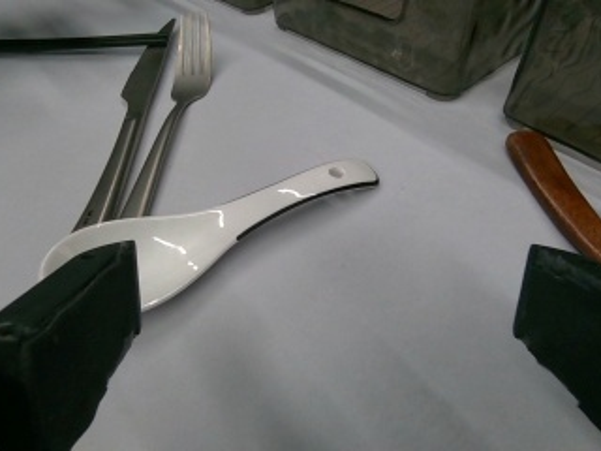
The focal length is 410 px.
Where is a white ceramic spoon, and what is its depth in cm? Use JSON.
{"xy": [184, 241], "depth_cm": 15.4}
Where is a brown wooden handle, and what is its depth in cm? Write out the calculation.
Pixel: (568, 209)
Edges: (563, 234), (593, 211)
Size in the image = sqrt((593 - 563)^2 + (234 - 211)^2) = 38 px
Physical size: about 1.5 cm
Distance from the camera = focal length * physical size / size in the image = 410 * 1.5 / 38 = 16.2 cm
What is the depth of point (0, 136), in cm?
23.7
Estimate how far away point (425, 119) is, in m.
0.20
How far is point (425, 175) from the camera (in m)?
0.18
